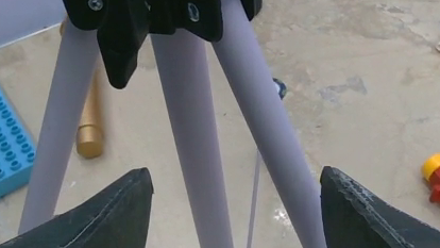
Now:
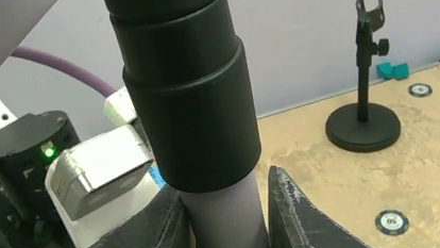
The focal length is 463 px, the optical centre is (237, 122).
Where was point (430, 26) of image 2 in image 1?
out of view
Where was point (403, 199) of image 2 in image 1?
[275, 66]
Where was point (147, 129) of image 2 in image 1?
moved
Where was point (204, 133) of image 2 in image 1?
moved
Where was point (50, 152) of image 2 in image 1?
out of view
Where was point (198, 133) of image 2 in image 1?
moved
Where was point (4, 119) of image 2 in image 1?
out of view
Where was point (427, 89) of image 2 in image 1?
out of view
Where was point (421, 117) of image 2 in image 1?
out of view
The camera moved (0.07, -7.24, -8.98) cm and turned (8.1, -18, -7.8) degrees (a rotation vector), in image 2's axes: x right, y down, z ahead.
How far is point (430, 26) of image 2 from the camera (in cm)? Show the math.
Match in image 1: out of view, so can't triangulate
Depth by eye ≈ 87.7 cm
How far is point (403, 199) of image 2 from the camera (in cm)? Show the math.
Match in image 1: (275, 66)
Lens distortion: small
Corrected for the turn = (275, 66) rotated by (-8.1, 18, 7.8) degrees = (433, 147)
Disparity in y = 147 − 199 = -52 px
Pixels from centre = 147 − 122 = 25 px
Depth = (focal length × move down − pixels from centre × move ahead) ÷ disparity = (463 × (-7.24) − 25 × (-8.98)) ÷ (-52) = (-3352.12 − (-224.5)) ÷ (-52) = -3127.62 ÷ (-52) = 60.1 cm
